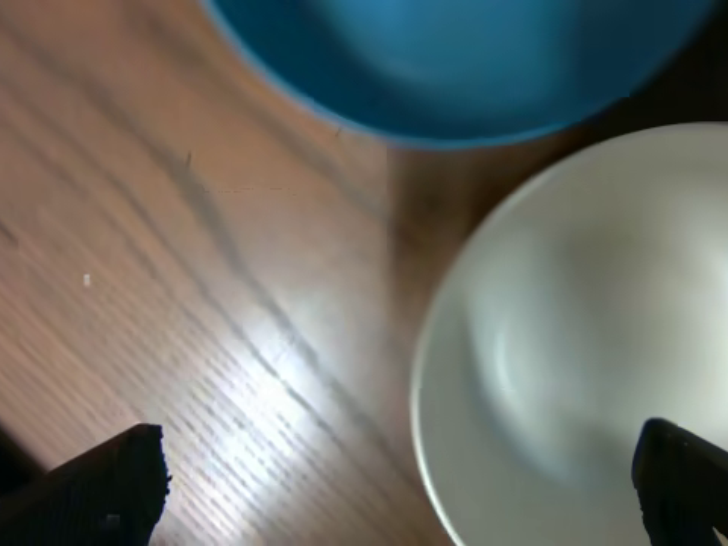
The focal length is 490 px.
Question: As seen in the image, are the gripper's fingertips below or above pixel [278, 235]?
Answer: below

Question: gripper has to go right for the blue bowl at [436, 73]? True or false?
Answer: true

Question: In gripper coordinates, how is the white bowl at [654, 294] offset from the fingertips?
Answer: right: 11.3 centimeters, down: 2.7 centimeters, forward: 11.3 centimeters

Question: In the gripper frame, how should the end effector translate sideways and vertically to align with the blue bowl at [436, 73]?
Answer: right: 1.9 centimeters, up: 5.7 centimeters

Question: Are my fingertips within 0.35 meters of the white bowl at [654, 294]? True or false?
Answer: true

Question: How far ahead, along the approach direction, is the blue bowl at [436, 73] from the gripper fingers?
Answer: 14.8 centimeters

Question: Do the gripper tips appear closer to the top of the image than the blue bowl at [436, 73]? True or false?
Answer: false

